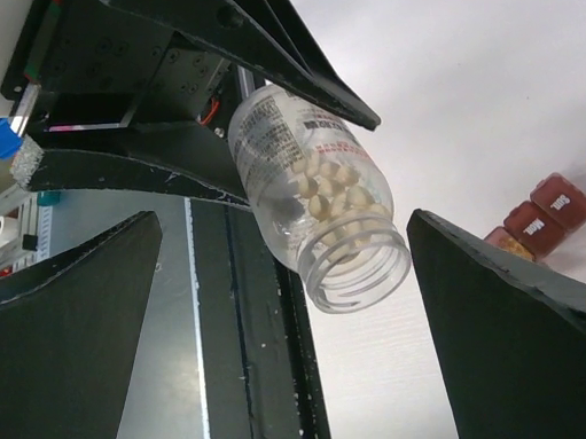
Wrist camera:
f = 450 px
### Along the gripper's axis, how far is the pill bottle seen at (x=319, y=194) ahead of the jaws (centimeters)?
0.7

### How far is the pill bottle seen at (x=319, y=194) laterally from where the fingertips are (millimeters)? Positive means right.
12

